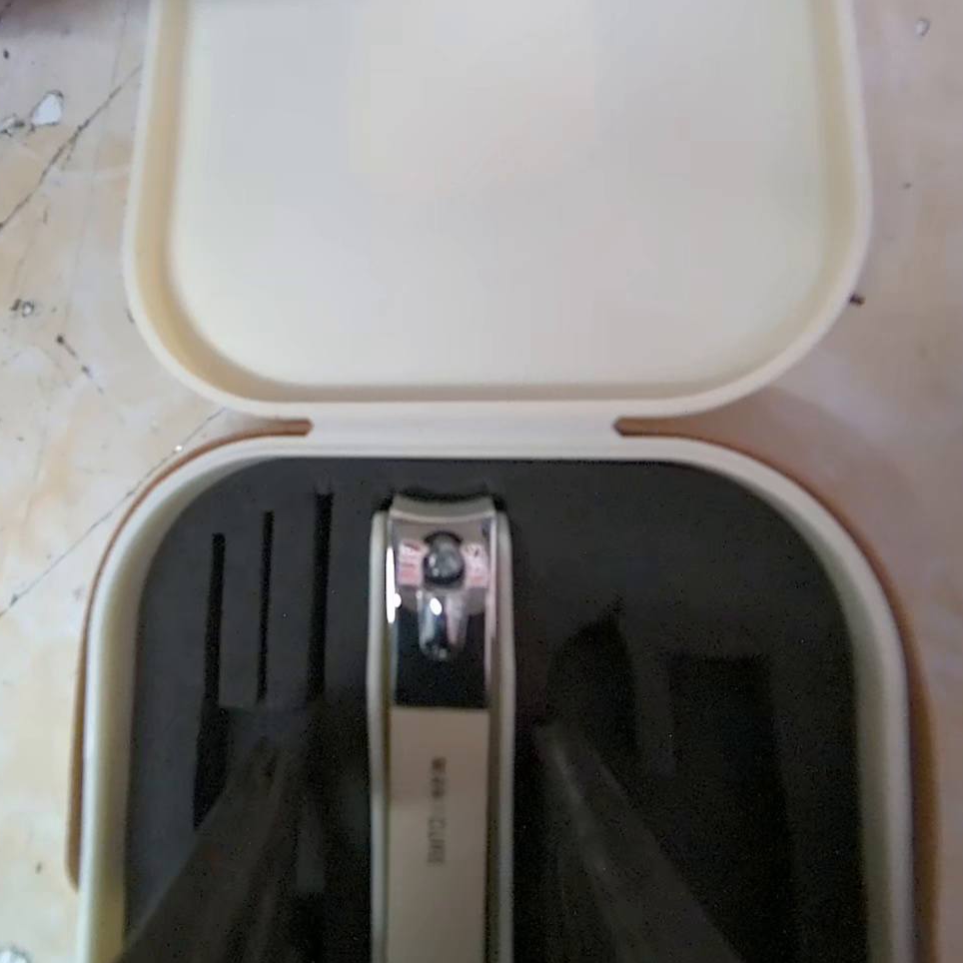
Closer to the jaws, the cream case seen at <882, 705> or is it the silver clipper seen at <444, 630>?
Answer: silver clipper
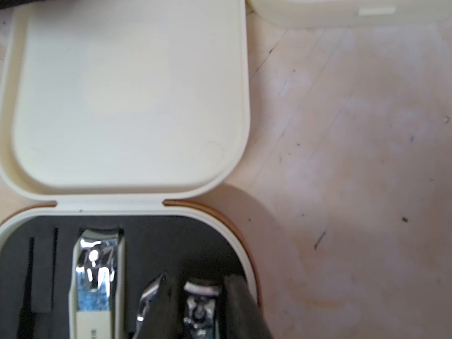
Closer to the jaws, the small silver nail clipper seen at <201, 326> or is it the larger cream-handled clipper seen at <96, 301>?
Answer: small silver nail clipper
